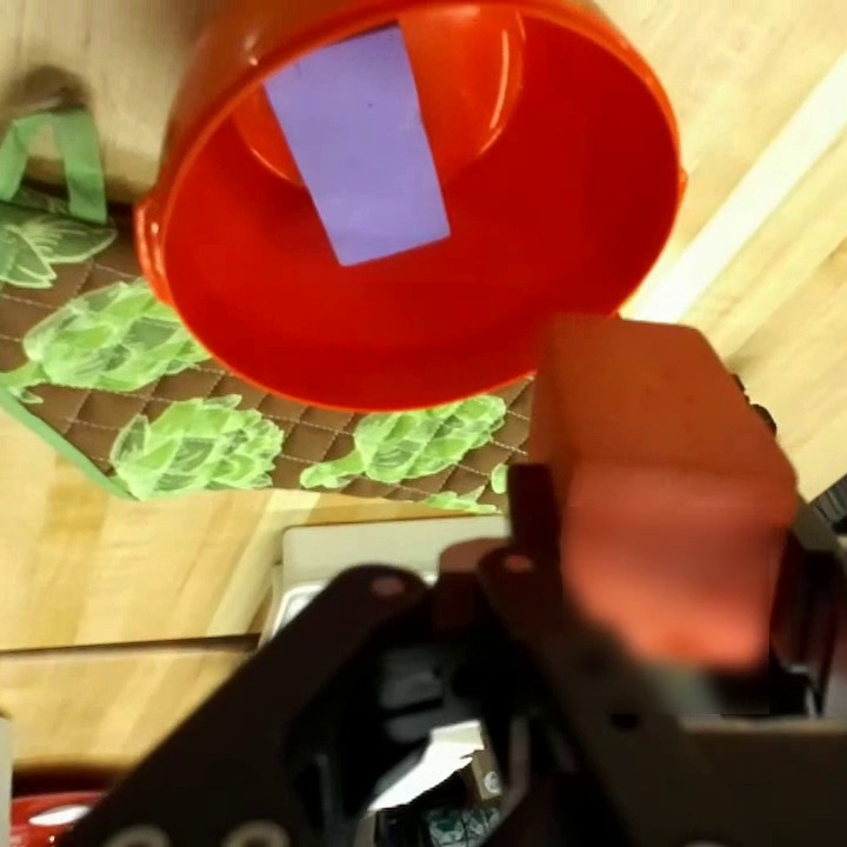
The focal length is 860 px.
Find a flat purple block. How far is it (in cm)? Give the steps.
Pixel: (361, 146)
Endpoints: (297, 170), (424, 130)
Apparent size = √((424 − 297)² + (170 − 130)²) = 133 px
Real size ≈ 3.7 cm
Depth = focal length × real size / apparent size = 860 × 3.7 / 133 = 23.9 cm
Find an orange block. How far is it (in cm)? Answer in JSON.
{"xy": [667, 459], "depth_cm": 14.4}
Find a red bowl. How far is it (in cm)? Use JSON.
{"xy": [549, 246], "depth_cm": 26.6}
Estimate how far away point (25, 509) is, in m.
0.384
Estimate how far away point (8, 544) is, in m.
0.402
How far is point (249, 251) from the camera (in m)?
0.253
